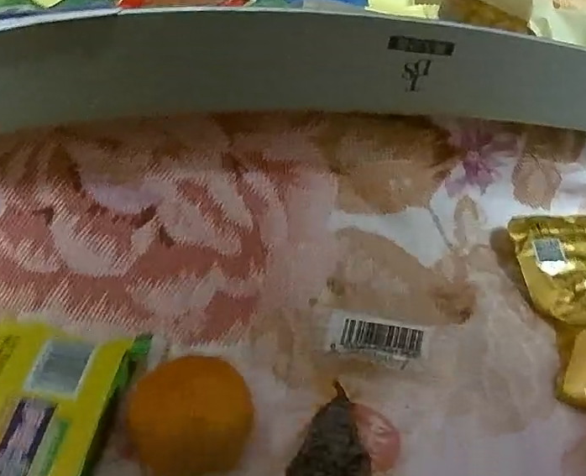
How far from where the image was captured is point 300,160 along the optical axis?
236 millimetres

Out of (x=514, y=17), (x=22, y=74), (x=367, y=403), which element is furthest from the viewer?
(x=514, y=17)

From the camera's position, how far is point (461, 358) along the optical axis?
0.691 ft

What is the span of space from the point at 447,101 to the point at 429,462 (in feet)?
0.40

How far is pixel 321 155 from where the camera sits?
0.781 feet

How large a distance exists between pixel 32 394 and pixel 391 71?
0.480 feet

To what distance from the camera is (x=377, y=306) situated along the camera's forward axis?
22.3 centimetres

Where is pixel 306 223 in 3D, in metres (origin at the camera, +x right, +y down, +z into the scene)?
(0.005, -0.005, 0.238)

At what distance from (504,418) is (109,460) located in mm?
125

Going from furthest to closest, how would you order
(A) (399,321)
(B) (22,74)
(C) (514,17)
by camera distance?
(C) (514,17) > (A) (399,321) > (B) (22,74)

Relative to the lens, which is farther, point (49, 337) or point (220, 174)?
point (220, 174)

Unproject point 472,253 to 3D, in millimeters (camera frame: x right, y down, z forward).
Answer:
(75, 5, 257)

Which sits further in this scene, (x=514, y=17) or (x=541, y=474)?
(x=514, y=17)

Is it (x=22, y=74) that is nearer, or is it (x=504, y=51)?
(x=22, y=74)

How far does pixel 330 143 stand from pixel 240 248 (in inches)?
2.08

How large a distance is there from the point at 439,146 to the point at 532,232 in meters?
0.05

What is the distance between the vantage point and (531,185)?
0.27 meters

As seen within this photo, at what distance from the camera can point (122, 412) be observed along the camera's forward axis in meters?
0.17

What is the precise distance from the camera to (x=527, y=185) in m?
0.27

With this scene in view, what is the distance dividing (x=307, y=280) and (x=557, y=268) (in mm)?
104

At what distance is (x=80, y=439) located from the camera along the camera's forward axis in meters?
0.15

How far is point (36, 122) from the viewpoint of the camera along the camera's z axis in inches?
6.91

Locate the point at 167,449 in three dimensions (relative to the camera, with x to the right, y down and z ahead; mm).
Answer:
(-32, 52, 148)
